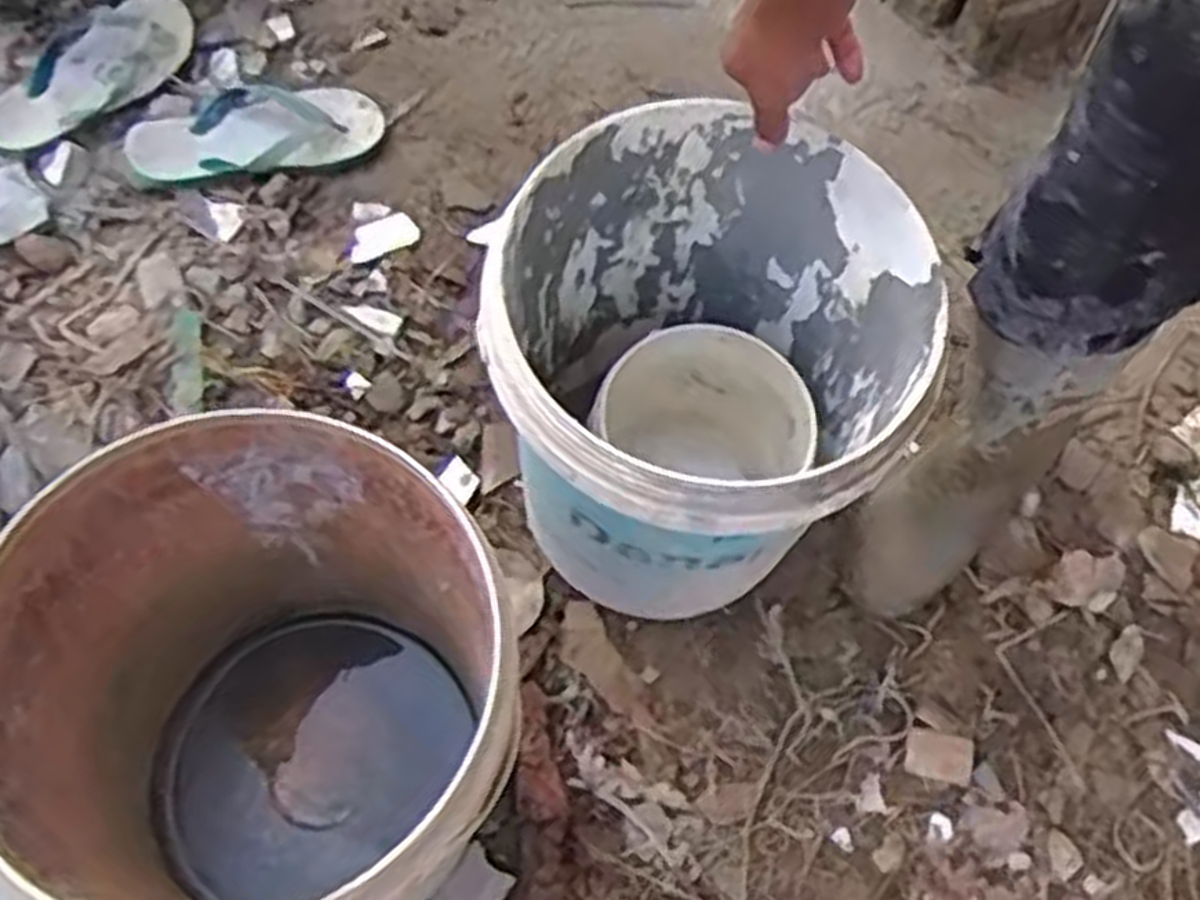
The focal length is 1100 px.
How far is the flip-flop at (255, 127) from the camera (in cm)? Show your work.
Edge pixels: (123, 145), (384, 115)
Physical size: about 28.2 cm
Size in the image = sqrt((384 - 123)^2 + (145 - 115)^2) = 263 px
Distance = focal length * physical size / size in the image = 1100 * 28.2 / 263 = 117.9 cm
